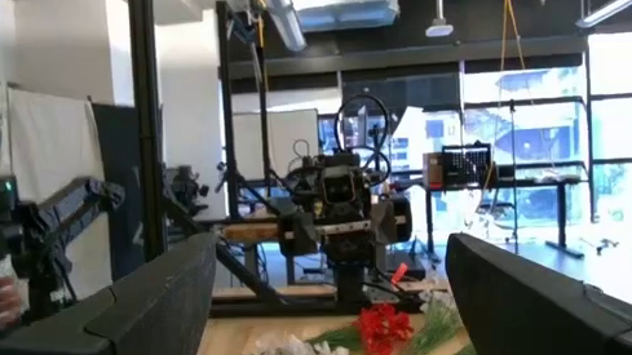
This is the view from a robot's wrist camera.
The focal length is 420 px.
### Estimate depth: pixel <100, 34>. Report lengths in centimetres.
267.9 centimetres.

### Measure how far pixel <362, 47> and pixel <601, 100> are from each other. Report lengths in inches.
81.0 inches.

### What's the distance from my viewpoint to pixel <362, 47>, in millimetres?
3422 millimetres.

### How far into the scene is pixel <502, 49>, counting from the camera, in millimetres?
3466 millimetres.

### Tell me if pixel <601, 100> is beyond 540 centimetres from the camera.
Nope.

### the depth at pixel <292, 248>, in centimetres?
59.7 centimetres.

